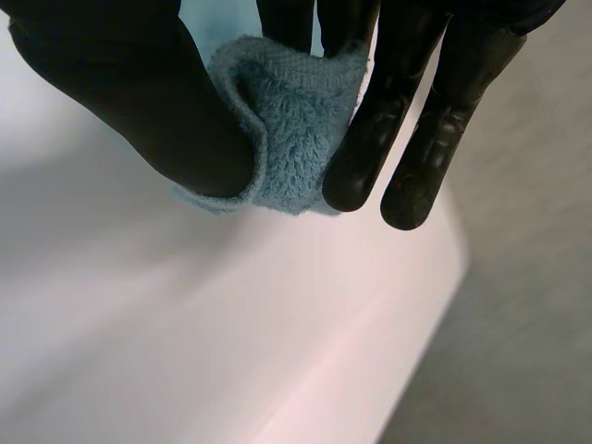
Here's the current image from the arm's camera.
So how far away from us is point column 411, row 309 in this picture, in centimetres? Approximately 54 centimetres.
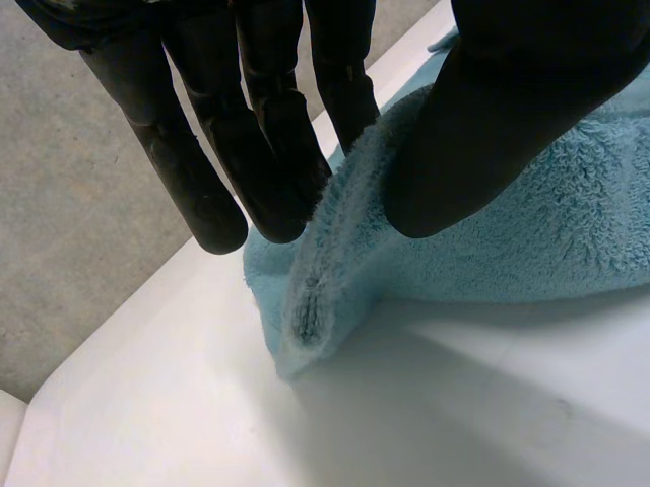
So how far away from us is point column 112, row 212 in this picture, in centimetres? Approximately 57 centimetres.
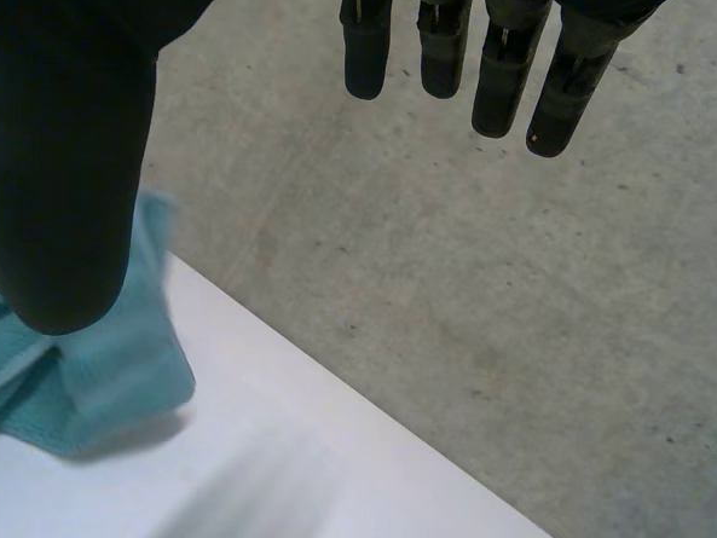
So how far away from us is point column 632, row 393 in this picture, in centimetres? Approximately 64 centimetres.
